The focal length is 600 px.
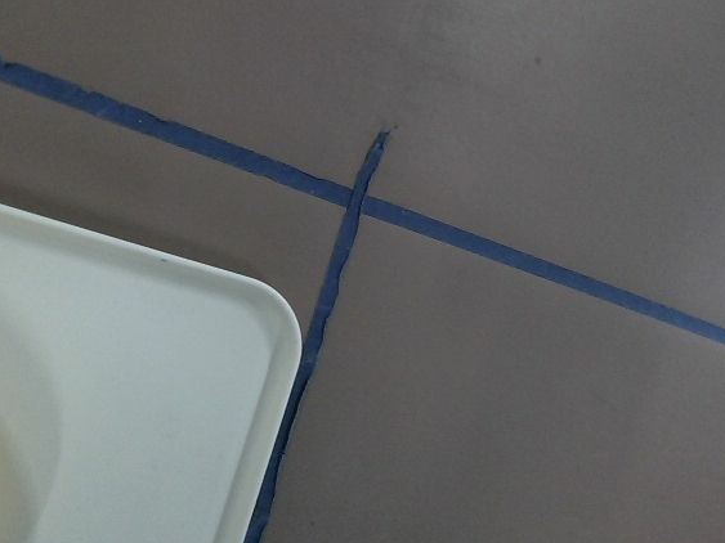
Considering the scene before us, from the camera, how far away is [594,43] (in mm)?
352

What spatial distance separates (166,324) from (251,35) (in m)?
0.140

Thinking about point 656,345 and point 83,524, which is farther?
point 656,345

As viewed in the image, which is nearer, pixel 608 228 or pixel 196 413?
pixel 196 413

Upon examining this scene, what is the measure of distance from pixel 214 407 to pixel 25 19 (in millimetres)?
187

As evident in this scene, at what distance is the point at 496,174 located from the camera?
33.3 centimetres

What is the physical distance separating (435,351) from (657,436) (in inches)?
6.86

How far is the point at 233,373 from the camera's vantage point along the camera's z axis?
0.283 meters

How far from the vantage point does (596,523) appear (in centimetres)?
37.5

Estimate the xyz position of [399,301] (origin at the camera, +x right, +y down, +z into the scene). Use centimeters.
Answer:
(2.0, 1.6, 31.6)

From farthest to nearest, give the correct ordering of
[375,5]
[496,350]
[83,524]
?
[496,350] → [375,5] → [83,524]

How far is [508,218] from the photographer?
1.108 feet

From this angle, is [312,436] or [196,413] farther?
[312,436]

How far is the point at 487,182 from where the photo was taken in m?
0.331

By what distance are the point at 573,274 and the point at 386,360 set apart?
0.418 ft

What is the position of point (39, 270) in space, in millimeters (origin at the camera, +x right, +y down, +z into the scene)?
(-137, 0, 250)

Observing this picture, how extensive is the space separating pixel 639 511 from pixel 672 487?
31 millimetres

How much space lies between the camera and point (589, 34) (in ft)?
1.149

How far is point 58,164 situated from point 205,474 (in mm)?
155

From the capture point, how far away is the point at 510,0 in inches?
12.98

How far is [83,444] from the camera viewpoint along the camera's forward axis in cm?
26.1

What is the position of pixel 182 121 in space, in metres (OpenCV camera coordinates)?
(-0.082, -0.068, 0.270)

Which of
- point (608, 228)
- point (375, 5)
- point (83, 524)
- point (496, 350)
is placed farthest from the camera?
point (608, 228)
